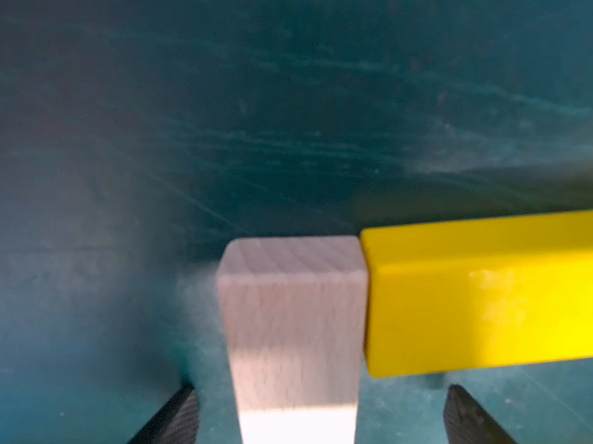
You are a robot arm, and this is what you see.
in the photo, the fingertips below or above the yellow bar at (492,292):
Below.
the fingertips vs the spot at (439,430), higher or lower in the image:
Higher.
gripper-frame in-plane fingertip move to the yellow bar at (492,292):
3.4cm right, then 4.2cm up.
